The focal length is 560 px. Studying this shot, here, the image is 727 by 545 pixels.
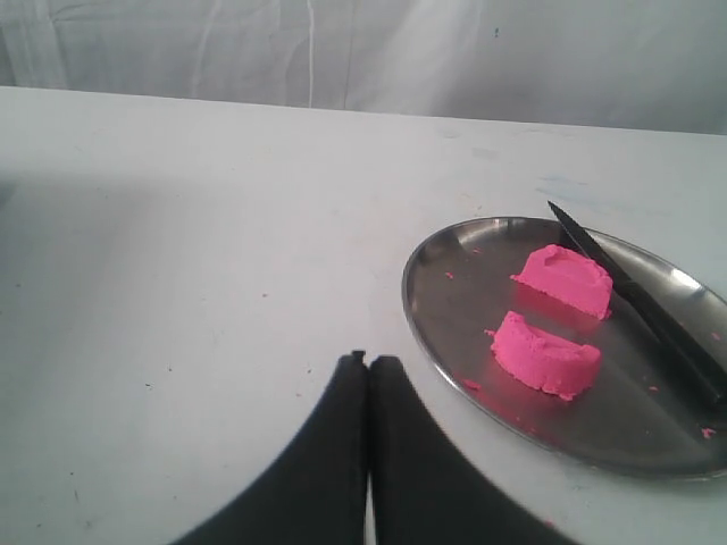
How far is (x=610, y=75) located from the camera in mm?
822

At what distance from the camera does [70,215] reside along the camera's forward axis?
0.46 metres

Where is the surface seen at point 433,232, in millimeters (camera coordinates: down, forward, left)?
(-13, 502, -64)

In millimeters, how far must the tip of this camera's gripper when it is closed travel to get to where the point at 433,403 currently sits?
224

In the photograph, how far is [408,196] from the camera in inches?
22.05

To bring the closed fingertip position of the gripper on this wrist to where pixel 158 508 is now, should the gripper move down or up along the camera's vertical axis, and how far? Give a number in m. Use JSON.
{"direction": "down", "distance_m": 0.089}

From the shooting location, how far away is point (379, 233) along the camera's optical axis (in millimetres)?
491

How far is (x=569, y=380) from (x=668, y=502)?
0.260 feet

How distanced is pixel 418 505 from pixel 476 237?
1.410 ft

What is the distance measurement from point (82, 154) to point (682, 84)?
2.634 ft

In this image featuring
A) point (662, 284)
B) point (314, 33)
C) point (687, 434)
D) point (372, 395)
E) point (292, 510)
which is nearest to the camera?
point (292, 510)

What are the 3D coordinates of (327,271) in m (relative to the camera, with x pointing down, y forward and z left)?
(0.019, 0.432, 0.027)

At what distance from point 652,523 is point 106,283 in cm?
36.2

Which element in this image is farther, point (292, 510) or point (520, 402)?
point (520, 402)

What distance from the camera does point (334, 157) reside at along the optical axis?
2.063 feet

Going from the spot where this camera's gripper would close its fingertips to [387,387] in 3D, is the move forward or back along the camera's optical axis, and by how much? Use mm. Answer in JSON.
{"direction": "back", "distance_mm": 21}

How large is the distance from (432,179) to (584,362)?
30.6 centimetres

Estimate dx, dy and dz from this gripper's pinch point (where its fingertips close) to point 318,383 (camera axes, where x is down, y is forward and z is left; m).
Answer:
(0.050, 0.215, 0.028)

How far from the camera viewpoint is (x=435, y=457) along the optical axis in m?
0.08

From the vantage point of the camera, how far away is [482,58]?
813mm

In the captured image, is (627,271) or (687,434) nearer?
(687,434)

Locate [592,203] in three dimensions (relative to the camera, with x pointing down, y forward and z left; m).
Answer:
(-0.046, 0.593, -0.242)

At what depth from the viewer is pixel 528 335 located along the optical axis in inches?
13.74

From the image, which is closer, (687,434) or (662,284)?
(687,434)

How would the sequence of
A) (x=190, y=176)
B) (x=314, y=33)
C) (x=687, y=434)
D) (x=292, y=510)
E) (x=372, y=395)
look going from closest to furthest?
(x=292, y=510)
(x=372, y=395)
(x=687, y=434)
(x=190, y=176)
(x=314, y=33)

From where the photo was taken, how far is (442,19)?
2.574 ft
